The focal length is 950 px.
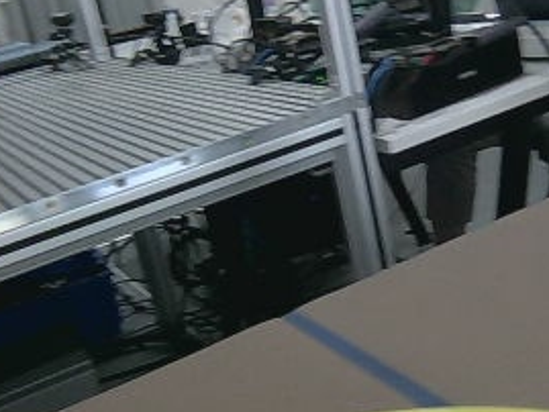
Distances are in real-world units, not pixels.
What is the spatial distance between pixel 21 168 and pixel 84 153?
0.277 ft

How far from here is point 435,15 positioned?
1.562 metres

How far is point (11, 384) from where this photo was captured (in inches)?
51.69

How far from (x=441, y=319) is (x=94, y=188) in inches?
26.66

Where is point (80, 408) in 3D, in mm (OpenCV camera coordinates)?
(-97, 102, 486)

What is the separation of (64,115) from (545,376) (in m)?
1.341

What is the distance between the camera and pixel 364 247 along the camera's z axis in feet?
4.127

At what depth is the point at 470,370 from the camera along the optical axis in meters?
0.425

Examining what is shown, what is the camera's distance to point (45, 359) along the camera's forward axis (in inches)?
53.44

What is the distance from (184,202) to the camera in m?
1.125

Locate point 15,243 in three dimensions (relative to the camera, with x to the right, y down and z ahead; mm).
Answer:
(-279, 41, 1061)

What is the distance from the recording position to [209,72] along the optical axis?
175.5 cm

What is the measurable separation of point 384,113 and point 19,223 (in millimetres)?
523

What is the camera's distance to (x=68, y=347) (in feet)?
4.519

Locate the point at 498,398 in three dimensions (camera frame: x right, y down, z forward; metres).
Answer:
(0.095, 0.082, 0.395)

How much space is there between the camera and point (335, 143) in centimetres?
120.4

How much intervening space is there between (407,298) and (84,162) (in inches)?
30.50
